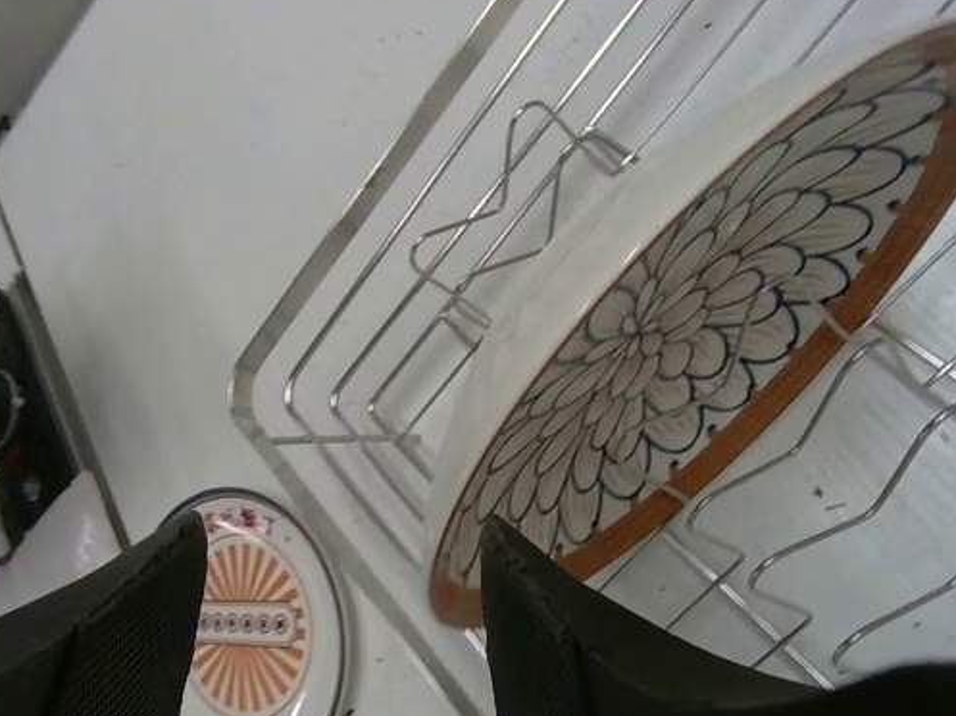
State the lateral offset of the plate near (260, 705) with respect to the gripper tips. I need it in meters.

0.061 m to the left

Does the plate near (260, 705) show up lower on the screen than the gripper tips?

yes

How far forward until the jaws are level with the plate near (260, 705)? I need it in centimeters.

about 7.9 cm

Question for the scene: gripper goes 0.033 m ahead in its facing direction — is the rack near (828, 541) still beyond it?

yes

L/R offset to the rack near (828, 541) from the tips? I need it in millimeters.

185 mm to the right

